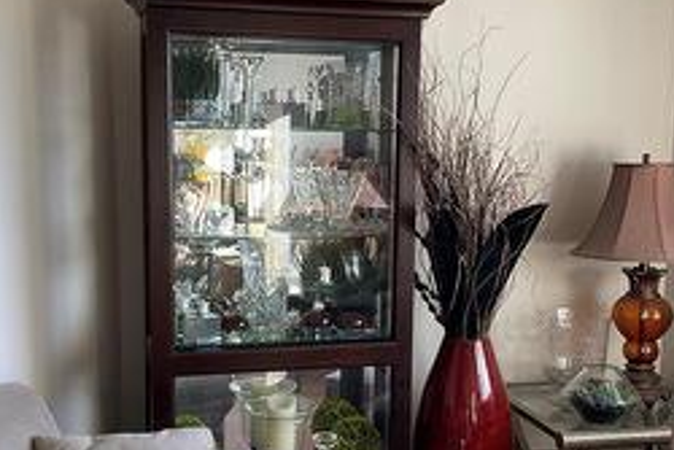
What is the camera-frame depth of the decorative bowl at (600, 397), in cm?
299.0
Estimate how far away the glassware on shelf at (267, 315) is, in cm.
297.3
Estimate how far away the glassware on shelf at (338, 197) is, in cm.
297.7
